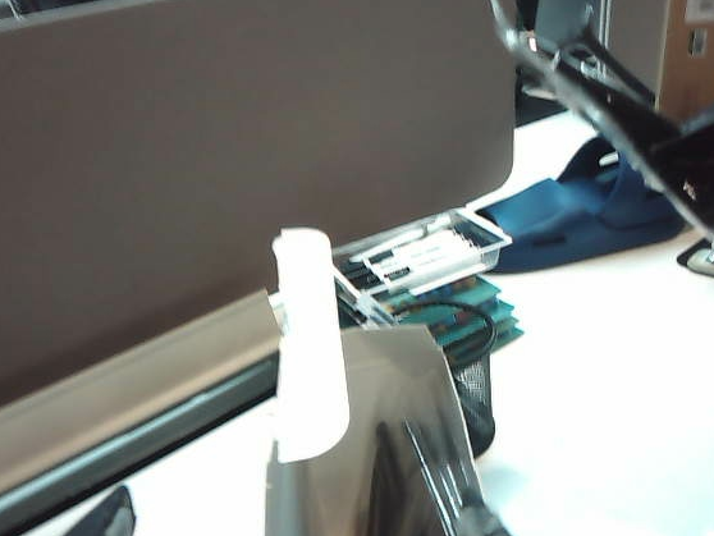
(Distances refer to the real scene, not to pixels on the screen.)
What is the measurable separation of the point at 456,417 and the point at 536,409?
0.228m

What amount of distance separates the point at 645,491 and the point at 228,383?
36.8cm

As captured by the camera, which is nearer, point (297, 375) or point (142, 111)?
point (297, 375)

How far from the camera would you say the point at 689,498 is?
39.1 cm

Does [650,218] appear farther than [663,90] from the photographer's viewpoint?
No

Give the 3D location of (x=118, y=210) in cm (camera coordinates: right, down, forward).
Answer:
(-21.5, -5.2, 52.4)

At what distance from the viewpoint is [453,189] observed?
0.767 m

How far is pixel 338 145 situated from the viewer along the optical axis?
25.10 inches

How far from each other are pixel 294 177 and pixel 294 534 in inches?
18.90

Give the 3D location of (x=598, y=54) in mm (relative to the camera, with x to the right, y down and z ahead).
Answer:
(314, -278, 768)

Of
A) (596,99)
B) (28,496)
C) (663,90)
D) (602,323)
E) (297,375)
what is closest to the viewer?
(297,375)

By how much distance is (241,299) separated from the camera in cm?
63.4

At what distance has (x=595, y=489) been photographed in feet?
1.336

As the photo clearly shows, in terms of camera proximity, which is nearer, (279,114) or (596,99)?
(596,99)

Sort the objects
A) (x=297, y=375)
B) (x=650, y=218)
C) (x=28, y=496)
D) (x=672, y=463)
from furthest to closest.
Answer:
1. (x=650, y=218)
2. (x=28, y=496)
3. (x=672, y=463)
4. (x=297, y=375)

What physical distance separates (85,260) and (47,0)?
321.9 centimetres

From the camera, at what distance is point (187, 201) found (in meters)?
0.559

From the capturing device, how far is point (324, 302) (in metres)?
0.205

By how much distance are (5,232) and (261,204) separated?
0.232 metres

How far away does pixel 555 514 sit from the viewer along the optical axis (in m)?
0.394

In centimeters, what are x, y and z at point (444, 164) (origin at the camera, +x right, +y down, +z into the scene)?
(11.1, -13.2, 74.1)

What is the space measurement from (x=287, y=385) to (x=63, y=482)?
409mm

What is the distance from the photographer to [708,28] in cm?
67.0
